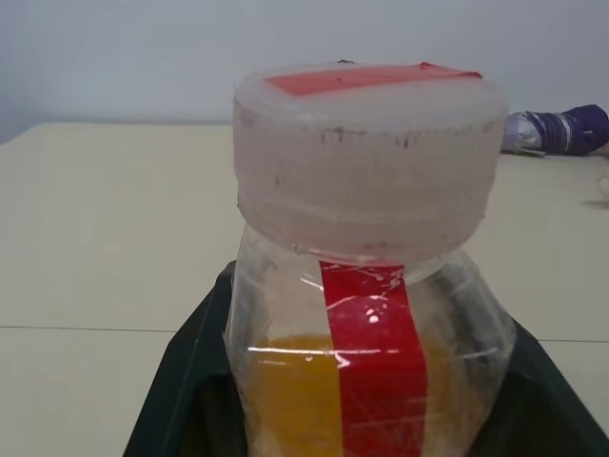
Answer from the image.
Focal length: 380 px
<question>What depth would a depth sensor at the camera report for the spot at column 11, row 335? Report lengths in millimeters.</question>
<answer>221 millimetres</answer>
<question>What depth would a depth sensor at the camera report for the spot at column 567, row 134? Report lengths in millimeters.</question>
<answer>445 millimetres</answer>
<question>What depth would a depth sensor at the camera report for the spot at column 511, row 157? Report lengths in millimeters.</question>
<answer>456 millimetres</answer>
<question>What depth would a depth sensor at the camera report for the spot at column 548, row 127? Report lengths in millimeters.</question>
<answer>446 millimetres</answer>
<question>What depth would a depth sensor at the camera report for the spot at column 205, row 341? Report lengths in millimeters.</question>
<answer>66 millimetres</answer>
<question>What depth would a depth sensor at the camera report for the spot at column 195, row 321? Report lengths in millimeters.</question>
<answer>73 millimetres</answer>
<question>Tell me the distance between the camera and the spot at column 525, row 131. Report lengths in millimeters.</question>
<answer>446 millimetres</answer>
